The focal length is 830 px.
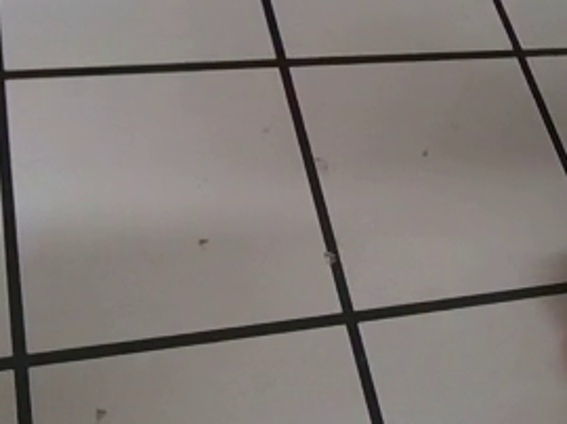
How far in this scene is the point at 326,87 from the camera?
11.95 inches

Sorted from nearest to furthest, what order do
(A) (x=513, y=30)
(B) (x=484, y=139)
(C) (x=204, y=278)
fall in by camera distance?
(C) (x=204, y=278)
(B) (x=484, y=139)
(A) (x=513, y=30)

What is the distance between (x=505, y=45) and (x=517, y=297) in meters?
0.11

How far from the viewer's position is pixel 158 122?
28.1 cm

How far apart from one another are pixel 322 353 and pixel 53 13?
152 mm

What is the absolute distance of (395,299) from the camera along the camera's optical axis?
268mm

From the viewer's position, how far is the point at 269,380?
0.809 ft

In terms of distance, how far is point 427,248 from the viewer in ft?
0.92

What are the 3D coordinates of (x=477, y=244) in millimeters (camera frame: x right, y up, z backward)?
(67, -11, -285)

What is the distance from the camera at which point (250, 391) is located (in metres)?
0.24

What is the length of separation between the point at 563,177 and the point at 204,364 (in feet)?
0.50

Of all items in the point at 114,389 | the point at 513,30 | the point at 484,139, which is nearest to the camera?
the point at 114,389

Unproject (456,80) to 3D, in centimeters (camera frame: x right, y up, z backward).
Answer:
(6.6, 5.0, -31.9)

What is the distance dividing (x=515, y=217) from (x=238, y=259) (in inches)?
4.02

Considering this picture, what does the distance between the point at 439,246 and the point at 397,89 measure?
6.5cm

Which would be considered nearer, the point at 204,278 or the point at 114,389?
the point at 114,389

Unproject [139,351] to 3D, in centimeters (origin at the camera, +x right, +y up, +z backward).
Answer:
(-4.2, -4.1, -24.2)

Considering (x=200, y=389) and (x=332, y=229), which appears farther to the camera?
(x=332, y=229)

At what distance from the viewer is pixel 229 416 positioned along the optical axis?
0.24m

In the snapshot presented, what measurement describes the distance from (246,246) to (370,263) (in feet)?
0.14

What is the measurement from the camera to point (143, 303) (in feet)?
0.82

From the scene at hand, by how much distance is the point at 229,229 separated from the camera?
0.27 metres
